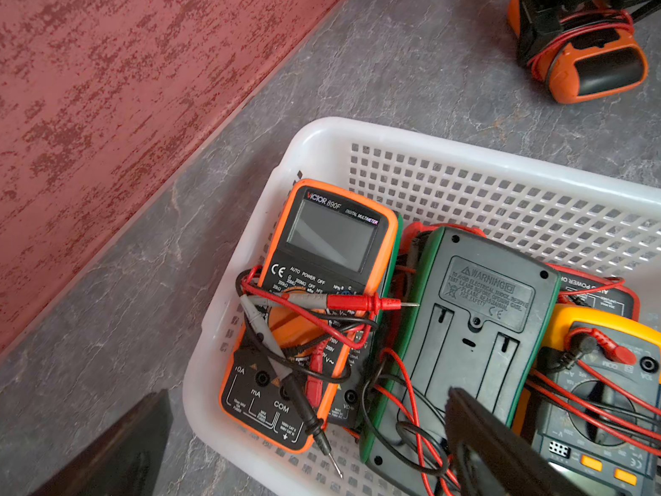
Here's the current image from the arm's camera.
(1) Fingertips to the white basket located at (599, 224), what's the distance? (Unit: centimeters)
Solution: Looks like 27.4cm.
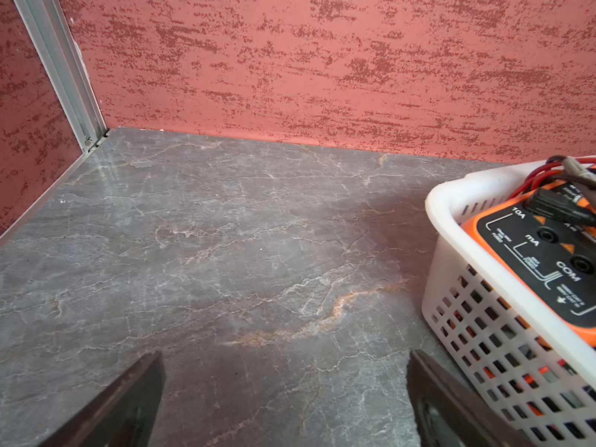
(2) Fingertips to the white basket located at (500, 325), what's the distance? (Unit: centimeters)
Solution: Looks like 12.7cm.
